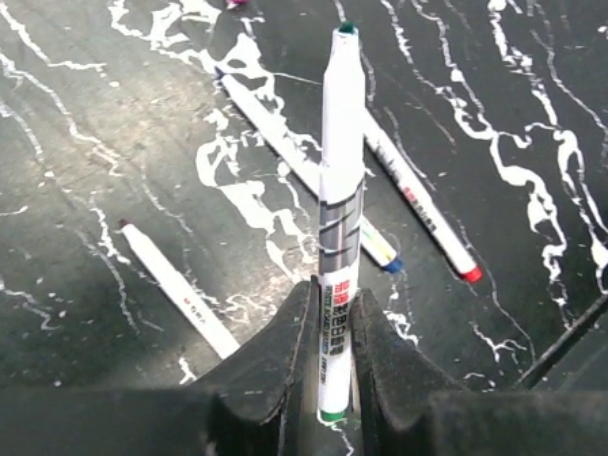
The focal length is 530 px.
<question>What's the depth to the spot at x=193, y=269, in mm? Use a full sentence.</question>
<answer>The spot at x=193, y=269 is at a depth of 249 mm.</answer>
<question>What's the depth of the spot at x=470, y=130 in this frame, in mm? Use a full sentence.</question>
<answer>Along the camera's viewing axis, the spot at x=470, y=130 is 301 mm out.</answer>
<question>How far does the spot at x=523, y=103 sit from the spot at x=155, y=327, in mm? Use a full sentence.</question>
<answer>The distance of the spot at x=155, y=327 from the spot at x=523, y=103 is about 243 mm.</answer>
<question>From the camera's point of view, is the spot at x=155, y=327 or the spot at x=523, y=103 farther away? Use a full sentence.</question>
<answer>Of the spot at x=523, y=103 and the spot at x=155, y=327, the more remote from the camera is the spot at x=523, y=103.</answer>
